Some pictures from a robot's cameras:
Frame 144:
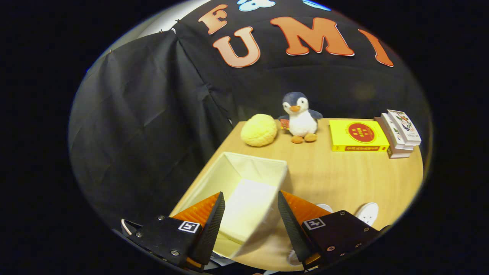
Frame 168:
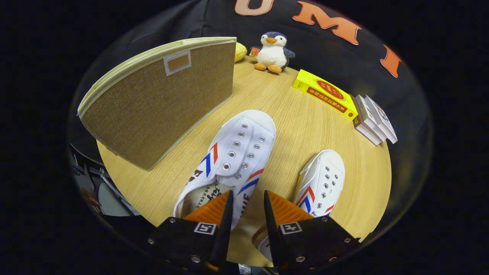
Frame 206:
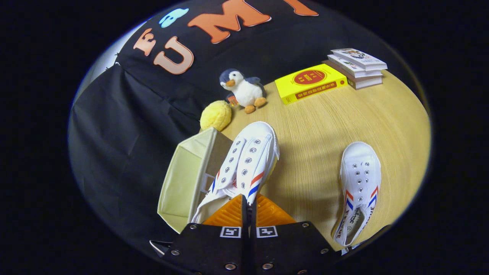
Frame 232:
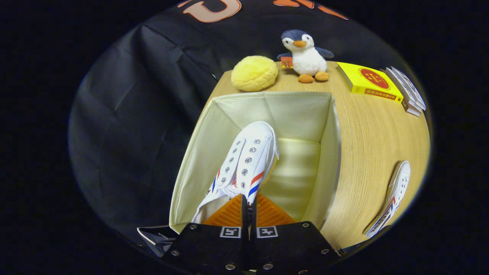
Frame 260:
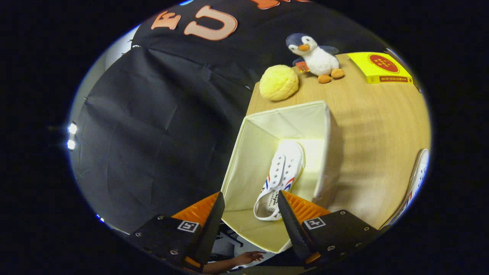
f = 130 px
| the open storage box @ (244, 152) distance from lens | 29 centimetres |
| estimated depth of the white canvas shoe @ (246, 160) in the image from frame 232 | 15 centimetres |
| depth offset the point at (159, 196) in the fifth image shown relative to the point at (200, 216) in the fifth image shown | 48 centimetres |
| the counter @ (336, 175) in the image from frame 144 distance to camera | 31 centimetres |
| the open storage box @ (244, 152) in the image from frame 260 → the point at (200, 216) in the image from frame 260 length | 21 centimetres |
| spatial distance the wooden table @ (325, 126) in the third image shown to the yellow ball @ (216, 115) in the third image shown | 41 centimetres |
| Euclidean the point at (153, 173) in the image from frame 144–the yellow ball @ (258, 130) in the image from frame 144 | 71 centimetres |
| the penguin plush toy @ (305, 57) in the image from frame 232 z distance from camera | 26 centimetres |
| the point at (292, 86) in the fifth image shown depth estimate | 36 centimetres |
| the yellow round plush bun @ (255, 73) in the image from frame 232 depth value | 32 centimetres |
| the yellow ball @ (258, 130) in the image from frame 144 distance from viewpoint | 50 centimetres |
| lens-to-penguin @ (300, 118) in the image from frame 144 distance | 45 centimetres |
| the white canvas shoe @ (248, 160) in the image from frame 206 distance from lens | 15 centimetres |
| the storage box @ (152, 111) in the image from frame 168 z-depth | 12 centimetres |
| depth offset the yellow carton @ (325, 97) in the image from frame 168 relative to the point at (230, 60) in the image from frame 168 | 15 centimetres |
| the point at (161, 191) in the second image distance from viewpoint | 16 centimetres |
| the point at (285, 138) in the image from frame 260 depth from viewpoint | 34 centimetres |
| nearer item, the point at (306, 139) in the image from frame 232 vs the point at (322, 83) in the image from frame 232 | the point at (306, 139) in the image from frame 232 |
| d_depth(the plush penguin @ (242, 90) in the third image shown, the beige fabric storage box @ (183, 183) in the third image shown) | 13 centimetres |
